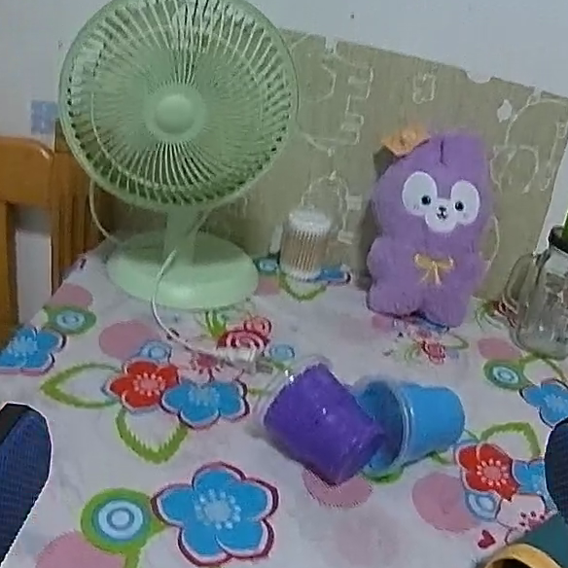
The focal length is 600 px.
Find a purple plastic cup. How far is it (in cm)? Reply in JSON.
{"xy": [317, 421], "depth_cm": 41.0}
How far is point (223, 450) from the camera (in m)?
0.434
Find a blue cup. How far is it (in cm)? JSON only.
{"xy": [420, 421], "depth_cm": 41.9}
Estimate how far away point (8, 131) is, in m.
0.734
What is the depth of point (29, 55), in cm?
69.5
